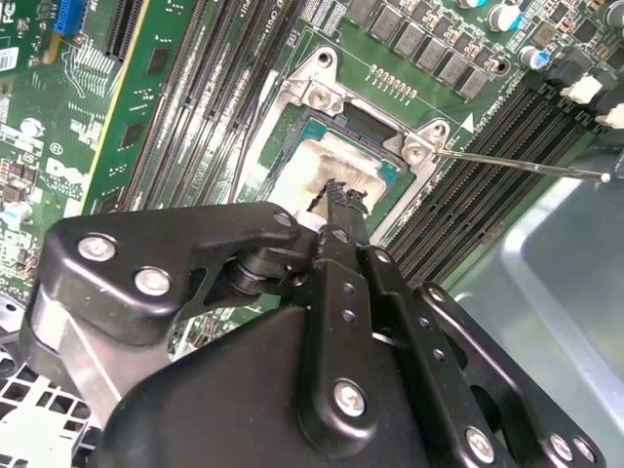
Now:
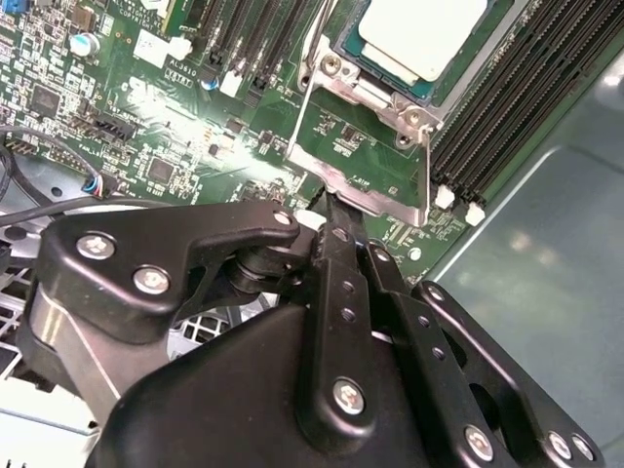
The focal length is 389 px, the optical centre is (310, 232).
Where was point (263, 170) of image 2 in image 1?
hidden
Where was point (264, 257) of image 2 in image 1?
moved
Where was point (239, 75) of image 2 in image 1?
hidden
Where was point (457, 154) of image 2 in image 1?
hidden
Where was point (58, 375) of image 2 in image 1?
on the gripper
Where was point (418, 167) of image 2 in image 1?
hidden
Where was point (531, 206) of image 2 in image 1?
hidden
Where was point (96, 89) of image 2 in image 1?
[34, 244]
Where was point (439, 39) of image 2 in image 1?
hidden
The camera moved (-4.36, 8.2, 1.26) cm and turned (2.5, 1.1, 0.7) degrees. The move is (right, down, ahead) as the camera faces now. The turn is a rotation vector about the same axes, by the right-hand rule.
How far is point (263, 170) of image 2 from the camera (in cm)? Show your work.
Match in image 1: hidden, so can't triangulate
Depth by eye ≈ 19.9 cm
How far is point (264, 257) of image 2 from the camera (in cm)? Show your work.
Match in image 1: it moved, so can't triangulate
Depth by eye ≈ 11.3 cm
